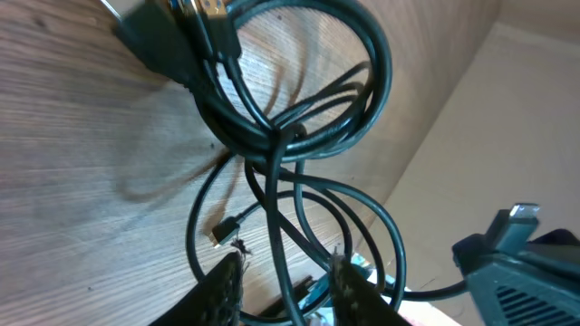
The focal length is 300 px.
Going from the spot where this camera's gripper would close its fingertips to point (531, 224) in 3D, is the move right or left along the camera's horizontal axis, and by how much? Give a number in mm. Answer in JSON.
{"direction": "right", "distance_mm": 103}

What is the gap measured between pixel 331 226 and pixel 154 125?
43.9cm

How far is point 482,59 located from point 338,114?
692 millimetres

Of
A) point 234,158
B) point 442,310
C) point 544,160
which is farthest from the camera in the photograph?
point 442,310

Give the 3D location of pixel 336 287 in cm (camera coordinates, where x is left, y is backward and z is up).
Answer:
(-1.4, -8.6, -3.6)

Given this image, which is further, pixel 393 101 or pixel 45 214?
pixel 393 101

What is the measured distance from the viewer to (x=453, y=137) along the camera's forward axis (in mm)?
807

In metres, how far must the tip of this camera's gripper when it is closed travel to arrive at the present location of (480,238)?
0.102

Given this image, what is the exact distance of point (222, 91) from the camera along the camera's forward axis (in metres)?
0.137

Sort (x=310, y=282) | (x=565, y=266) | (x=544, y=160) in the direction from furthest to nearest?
(x=544, y=160)
(x=310, y=282)
(x=565, y=266)

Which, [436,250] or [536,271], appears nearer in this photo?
[536,271]

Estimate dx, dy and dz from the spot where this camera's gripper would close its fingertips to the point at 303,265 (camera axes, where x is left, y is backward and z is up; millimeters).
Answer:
(-24, -445, -153)

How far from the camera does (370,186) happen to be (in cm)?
62.2

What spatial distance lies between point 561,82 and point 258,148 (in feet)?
2.892

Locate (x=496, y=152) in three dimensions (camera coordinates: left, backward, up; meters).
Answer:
(-0.530, -0.752, 0.029)

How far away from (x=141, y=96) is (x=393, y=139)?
50.7 centimetres

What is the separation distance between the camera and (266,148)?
0.138m

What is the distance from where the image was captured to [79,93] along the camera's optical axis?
4.59 inches

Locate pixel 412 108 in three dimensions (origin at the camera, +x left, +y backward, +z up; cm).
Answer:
(-22.9, -55.1, 10.5)

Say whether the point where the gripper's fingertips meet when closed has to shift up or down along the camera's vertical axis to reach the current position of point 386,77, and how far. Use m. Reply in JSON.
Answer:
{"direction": "up", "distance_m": 0.074}

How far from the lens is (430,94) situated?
60.6cm

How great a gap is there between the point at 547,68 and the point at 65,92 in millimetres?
949

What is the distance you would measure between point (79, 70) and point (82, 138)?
3.0 centimetres

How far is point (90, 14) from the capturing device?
0.106 metres

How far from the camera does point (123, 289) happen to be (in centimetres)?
19.7

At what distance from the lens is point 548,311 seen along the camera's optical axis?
0.437 feet

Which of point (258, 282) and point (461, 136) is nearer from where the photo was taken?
point (258, 282)
